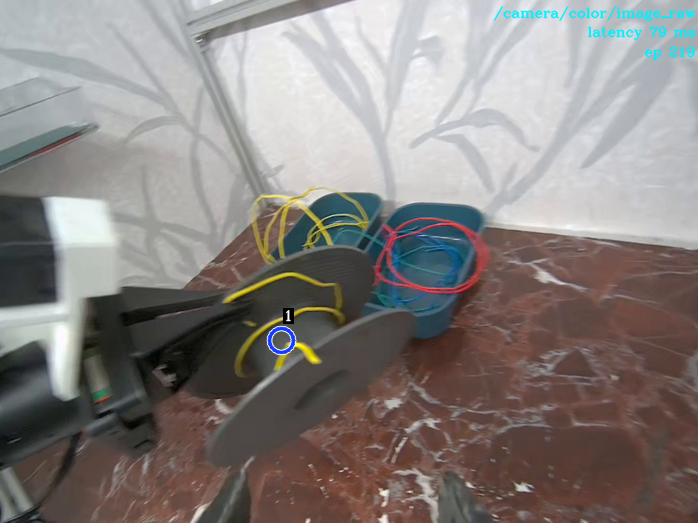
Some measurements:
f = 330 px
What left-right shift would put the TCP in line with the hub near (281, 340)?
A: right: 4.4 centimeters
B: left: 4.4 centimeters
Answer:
B
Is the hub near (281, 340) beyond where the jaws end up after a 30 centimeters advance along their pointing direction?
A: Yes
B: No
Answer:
B
